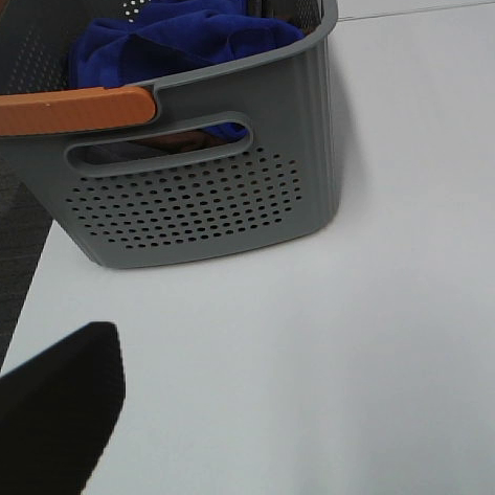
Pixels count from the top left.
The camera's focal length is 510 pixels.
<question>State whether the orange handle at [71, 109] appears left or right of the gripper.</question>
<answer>left</answer>
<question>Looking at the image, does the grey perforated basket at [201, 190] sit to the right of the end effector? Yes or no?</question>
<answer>no</answer>
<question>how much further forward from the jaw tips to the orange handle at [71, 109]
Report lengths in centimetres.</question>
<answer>around 20.4 centimetres</answer>
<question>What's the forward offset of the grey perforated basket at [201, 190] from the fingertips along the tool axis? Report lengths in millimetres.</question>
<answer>around 262 millimetres</answer>
